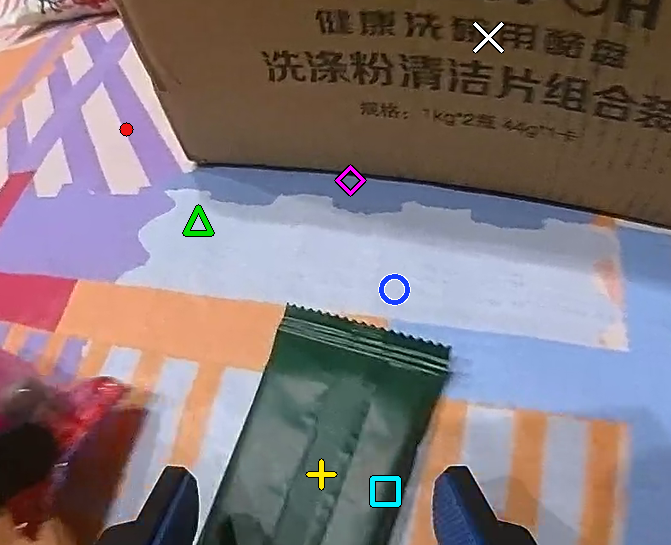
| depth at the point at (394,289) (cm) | 18 |
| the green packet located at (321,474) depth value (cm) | 13 |
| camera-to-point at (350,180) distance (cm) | 21 |
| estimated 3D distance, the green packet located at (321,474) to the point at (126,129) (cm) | 21 |
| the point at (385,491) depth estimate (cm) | 13 |
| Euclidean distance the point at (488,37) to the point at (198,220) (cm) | 13 |
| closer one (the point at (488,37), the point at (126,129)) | point at (488,37) |
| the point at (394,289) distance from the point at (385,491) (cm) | 7 |
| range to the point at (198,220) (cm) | 21 |
